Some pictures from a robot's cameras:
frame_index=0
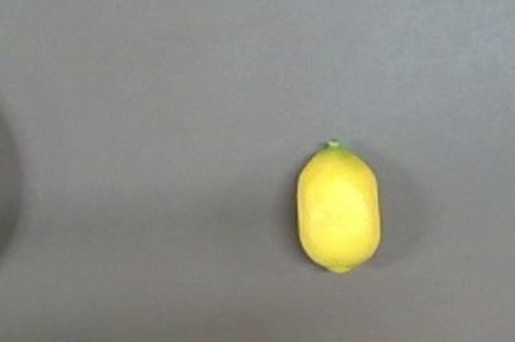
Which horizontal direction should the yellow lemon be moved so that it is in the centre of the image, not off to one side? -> left
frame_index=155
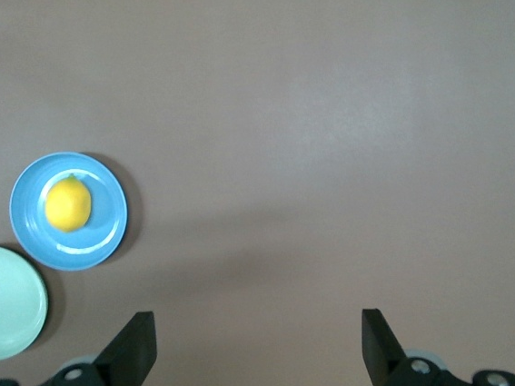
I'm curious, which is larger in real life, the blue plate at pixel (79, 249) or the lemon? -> blue plate
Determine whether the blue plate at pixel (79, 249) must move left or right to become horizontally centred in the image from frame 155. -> right
